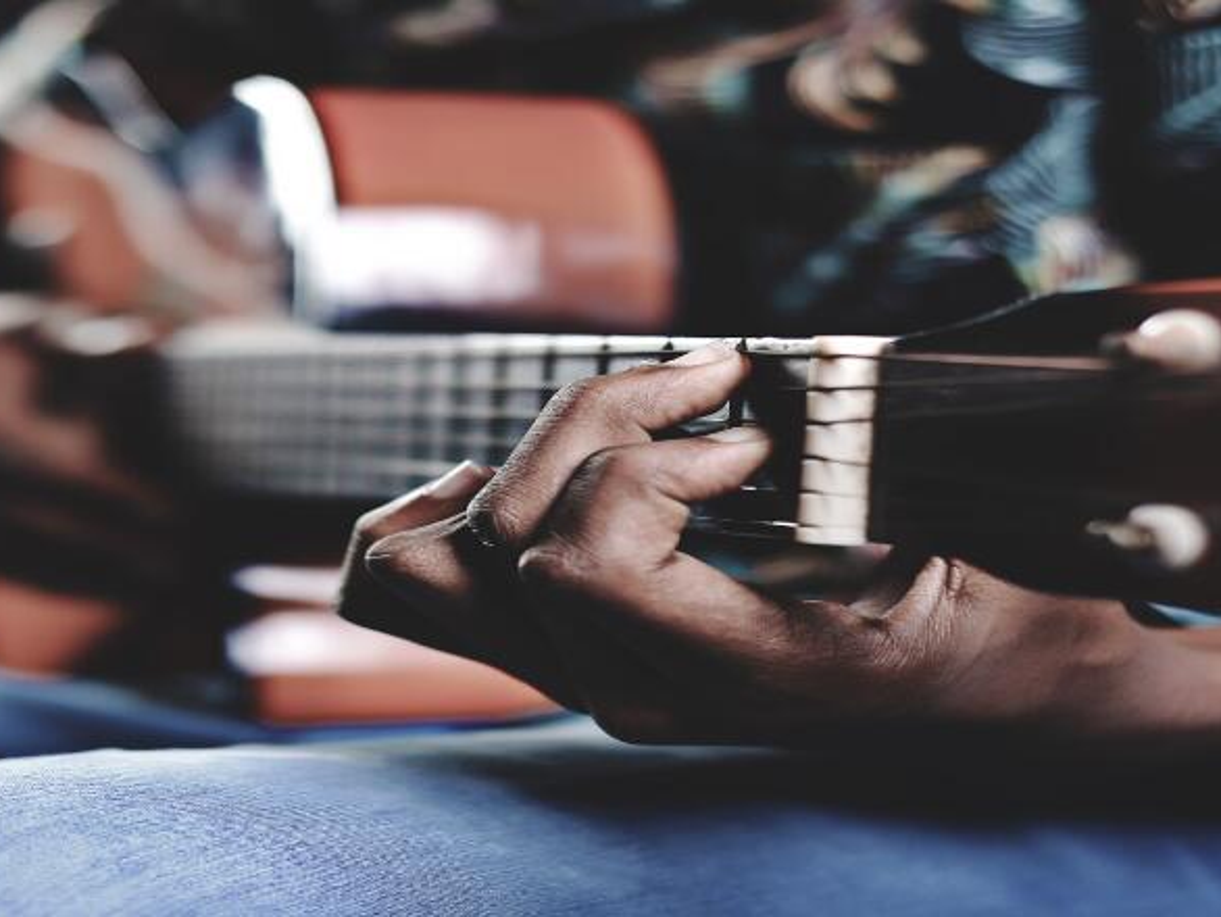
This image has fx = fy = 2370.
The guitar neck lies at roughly 0.498 m from the camera.
